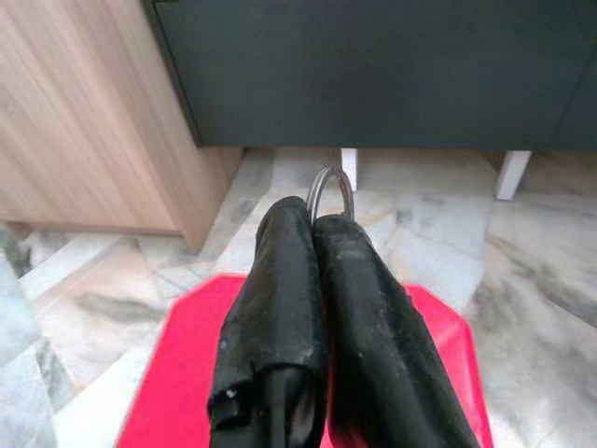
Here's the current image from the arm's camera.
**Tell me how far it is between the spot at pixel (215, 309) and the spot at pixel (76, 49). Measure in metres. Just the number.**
0.510

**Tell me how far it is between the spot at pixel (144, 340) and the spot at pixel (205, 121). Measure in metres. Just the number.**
0.502

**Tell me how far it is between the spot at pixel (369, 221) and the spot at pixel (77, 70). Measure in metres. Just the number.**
0.700

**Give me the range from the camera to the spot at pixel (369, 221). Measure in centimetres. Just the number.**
97.4

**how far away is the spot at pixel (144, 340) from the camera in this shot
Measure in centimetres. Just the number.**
81.6

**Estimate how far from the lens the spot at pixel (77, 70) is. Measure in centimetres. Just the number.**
61.4

